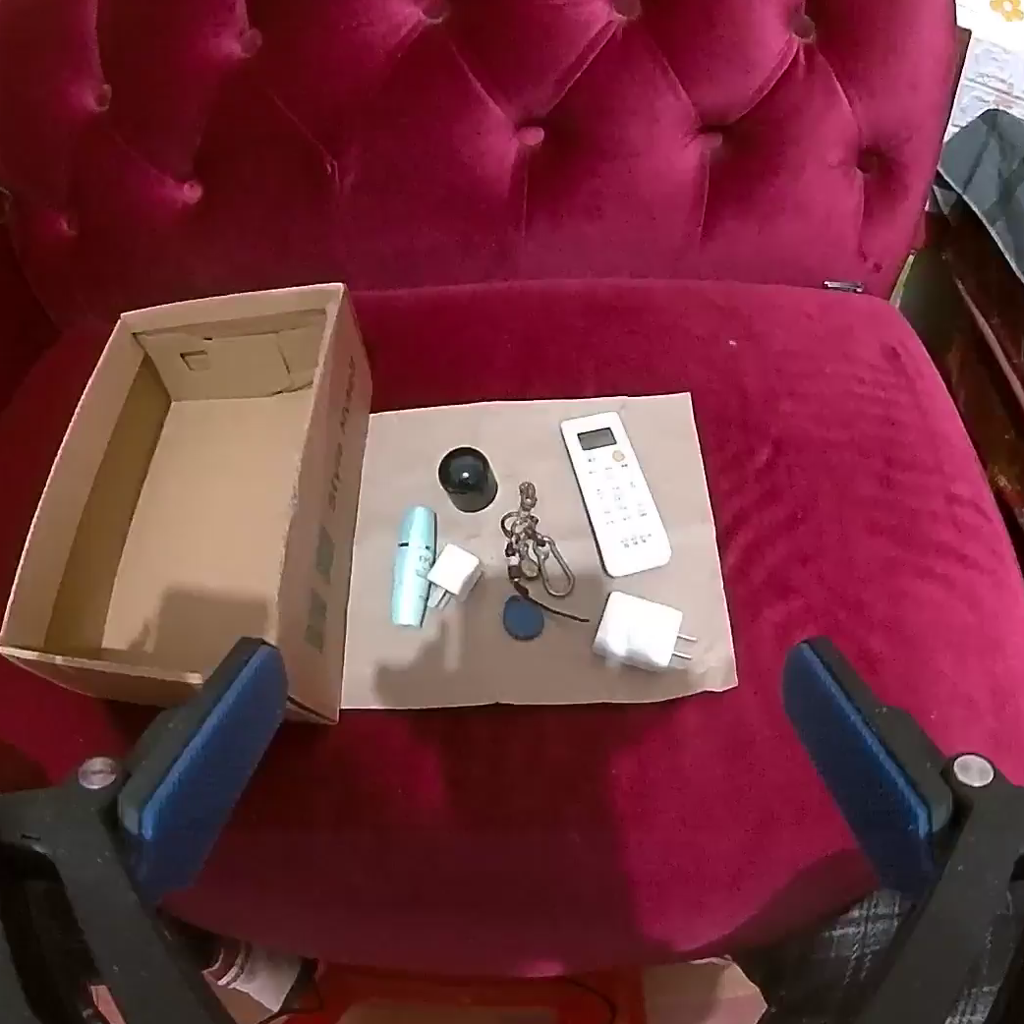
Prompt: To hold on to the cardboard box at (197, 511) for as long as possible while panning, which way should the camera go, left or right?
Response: left

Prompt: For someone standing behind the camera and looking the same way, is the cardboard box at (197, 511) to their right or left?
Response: left

